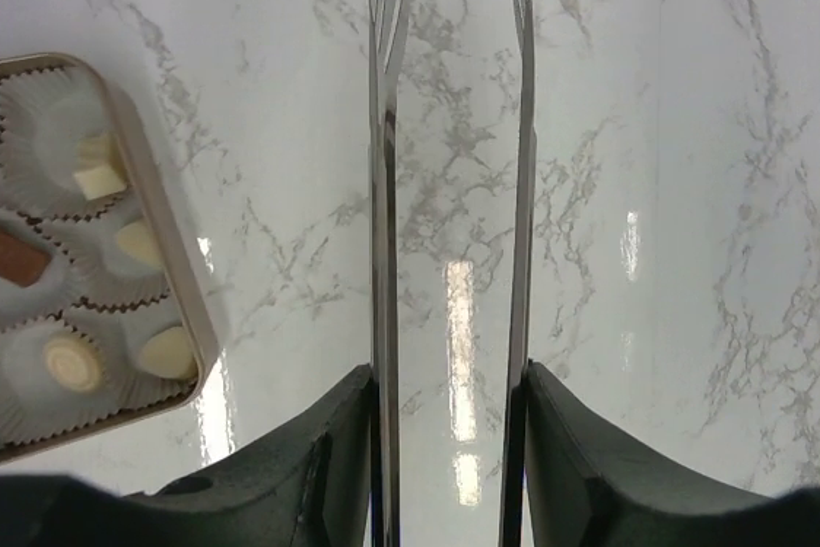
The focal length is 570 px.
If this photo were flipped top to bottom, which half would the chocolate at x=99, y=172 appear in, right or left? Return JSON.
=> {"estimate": "left"}
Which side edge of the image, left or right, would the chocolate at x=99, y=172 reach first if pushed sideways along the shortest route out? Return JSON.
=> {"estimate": "left"}
